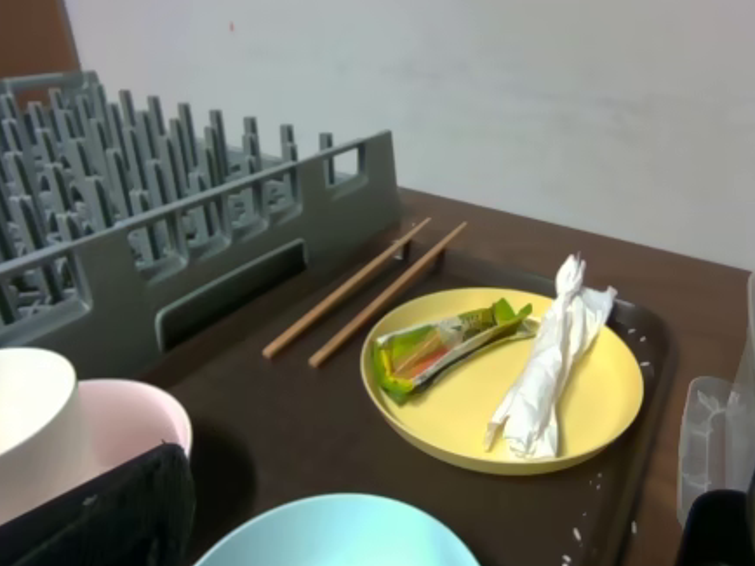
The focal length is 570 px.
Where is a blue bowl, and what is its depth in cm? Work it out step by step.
Pixel: (366, 539)
Edge pixels: (209, 550), (468, 550)
Apparent size = 468 - 209 = 259 px
True size ≈ 10.0 cm
Depth = focal length * true size / apparent size = 570 * 10.0 / 259 = 22.0 cm
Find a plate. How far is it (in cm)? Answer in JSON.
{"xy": [442, 417], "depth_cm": 34.8}
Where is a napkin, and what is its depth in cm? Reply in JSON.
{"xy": [574, 319], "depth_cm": 40.6}
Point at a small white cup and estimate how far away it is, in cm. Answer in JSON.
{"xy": [2, 457], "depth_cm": 19.8}
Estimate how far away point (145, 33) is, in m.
0.810
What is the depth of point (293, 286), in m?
0.476
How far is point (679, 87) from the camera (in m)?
0.529
